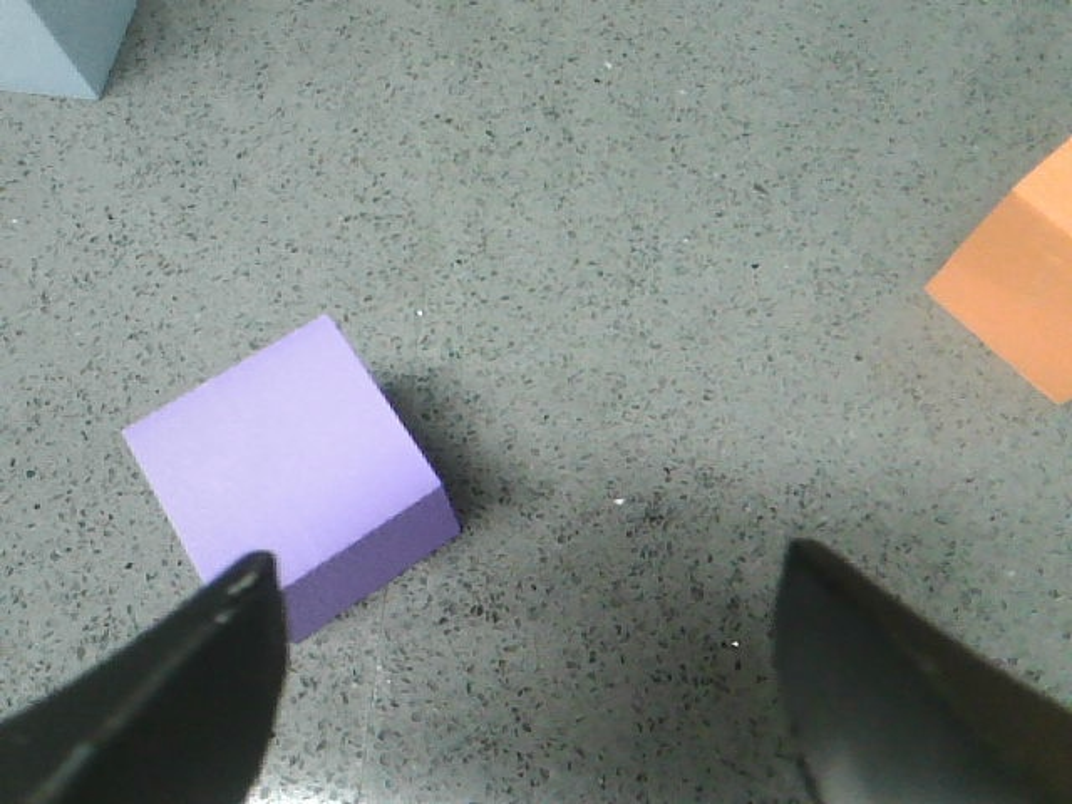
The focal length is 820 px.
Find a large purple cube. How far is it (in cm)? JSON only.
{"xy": [288, 459], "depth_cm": 21.2}
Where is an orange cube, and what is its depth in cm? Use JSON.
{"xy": [1002, 285], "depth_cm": 26.6}
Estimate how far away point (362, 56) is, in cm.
33.4
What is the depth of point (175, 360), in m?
0.286
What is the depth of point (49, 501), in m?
0.268
